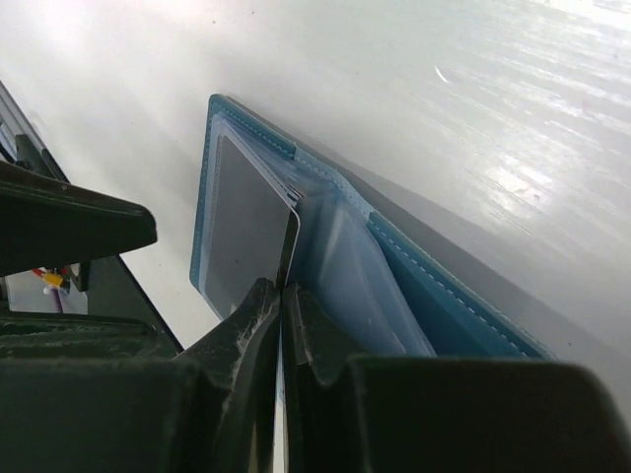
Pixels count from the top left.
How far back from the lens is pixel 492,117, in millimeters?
~107 mm
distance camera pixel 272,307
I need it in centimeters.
~11.3 cm
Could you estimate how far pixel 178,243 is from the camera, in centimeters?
~24.0 cm
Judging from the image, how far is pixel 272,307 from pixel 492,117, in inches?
~2.9 in
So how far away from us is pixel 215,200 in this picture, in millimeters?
~173 mm
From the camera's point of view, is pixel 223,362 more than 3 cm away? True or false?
true
